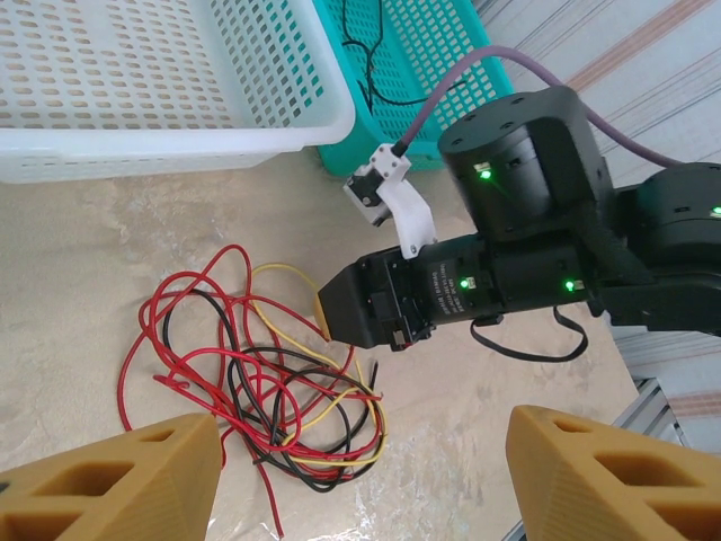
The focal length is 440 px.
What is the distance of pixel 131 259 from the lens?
0.308 meters

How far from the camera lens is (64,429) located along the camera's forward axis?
25.4 cm

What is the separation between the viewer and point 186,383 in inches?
11.67

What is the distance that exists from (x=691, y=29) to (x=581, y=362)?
0.469 meters

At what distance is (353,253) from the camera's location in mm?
426

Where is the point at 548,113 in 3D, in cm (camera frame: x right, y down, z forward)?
(8.9, -7.1, 20.1)

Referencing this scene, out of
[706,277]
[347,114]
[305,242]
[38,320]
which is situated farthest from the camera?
[305,242]

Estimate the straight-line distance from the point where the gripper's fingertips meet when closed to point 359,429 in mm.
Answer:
285

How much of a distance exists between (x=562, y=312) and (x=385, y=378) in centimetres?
33.3

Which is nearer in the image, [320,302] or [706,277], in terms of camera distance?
[706,277]

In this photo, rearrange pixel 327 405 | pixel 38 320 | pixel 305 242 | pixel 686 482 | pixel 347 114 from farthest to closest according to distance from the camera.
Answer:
pixel 305 242, pixel 327 405, pixel 347 114, pixel 38 320, pixel 686 482

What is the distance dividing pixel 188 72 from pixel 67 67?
9.3 centimetres

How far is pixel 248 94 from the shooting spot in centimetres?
39.2

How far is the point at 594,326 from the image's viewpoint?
0.641 m

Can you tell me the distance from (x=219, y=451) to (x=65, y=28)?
37.8 cm

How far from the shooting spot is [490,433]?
44.6cm

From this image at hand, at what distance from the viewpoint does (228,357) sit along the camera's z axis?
323mm

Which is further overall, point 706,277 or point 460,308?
point 460,308

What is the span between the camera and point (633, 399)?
0.633m

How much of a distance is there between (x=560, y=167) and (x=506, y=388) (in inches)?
13.18

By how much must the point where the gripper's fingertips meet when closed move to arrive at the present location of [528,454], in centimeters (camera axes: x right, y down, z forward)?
(3.2, 0.1, -1.1)

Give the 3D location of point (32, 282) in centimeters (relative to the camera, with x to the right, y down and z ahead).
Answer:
(-20.1, 0.9, 27.0)

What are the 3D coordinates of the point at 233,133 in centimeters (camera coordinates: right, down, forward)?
(-7.4, -8.1, 26.5)

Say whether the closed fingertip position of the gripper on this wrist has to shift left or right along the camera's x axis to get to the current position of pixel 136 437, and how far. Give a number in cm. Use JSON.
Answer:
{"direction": "left", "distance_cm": 4.0}

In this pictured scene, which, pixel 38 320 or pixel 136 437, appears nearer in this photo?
pixel 136 437

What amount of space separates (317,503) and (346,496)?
26mm

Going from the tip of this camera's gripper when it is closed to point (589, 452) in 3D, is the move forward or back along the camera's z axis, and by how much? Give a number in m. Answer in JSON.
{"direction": "back", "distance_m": 0.024}
